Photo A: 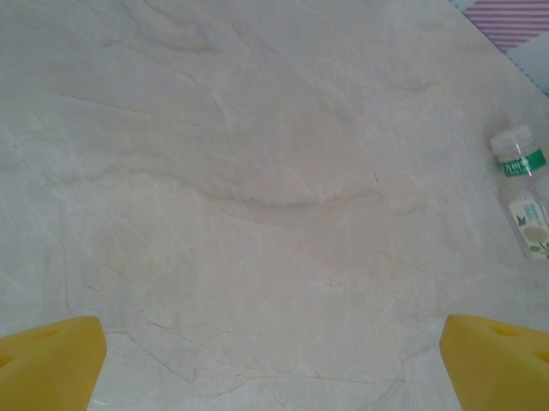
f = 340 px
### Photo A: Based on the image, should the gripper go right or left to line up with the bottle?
right

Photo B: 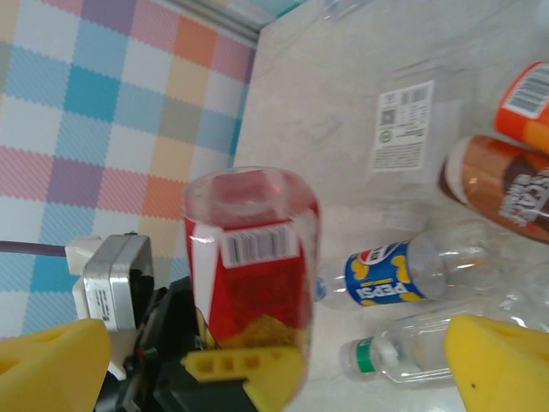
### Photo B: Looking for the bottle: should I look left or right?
right

